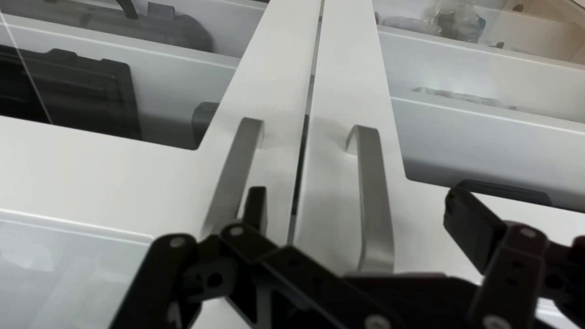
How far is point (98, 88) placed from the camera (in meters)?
0.38

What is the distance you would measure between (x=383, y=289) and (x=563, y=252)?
0.232 ft

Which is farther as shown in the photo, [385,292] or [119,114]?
[119,114]

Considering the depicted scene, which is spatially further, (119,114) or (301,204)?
(119,114)

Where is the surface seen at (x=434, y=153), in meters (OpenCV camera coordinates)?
(0.184, -0.015, 0.443)

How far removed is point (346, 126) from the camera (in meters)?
0.25

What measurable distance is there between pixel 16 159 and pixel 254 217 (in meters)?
0.15

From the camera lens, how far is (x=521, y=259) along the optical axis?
0.09 meters

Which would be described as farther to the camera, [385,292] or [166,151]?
[166,151]

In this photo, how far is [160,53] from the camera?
391mm

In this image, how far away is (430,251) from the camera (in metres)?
0.18

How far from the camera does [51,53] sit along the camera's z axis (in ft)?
1.28

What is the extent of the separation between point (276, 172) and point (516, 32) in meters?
0.83

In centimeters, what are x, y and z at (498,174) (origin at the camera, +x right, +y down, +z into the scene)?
(27.4, 1.3, 45.3)

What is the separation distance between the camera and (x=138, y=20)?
20.26 inches

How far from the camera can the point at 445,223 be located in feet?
0.53

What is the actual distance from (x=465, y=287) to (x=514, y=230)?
0.04 meters

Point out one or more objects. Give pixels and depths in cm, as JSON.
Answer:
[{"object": "door", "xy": [279, 77], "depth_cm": 28.6}]
